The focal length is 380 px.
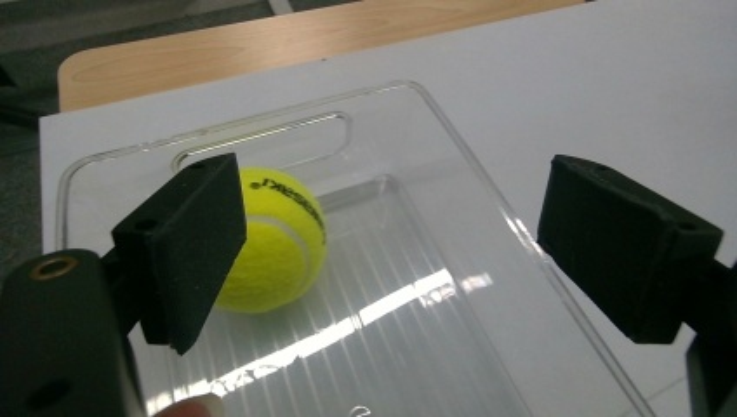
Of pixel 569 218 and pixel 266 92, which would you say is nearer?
pixel 569 218

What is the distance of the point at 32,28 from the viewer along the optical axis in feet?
4.350

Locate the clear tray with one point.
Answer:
(485, 287)

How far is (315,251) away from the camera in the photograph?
16.5cm

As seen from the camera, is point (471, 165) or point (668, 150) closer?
point (471, 165)

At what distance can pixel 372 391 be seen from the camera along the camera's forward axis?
18.2 centimetres

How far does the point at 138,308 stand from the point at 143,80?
12.17 inches

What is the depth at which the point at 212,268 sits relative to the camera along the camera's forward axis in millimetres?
84

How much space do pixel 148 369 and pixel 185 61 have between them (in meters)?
0.260

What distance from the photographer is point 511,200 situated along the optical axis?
0.248 metres

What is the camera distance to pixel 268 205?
0.153 meters

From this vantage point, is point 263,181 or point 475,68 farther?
point 475,68

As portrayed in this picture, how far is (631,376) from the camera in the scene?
19.3cm

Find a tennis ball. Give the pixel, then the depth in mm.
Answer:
(270, 238), 149 mm

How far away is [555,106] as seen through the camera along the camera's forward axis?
0.975ft

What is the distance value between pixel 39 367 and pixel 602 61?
0.410m

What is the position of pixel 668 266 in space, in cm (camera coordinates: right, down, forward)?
(5.5, 1.1, 6.9)

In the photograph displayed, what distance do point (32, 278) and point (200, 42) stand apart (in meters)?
0.340

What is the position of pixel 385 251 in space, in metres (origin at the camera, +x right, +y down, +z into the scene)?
(0.010, 0.025, 0.222)
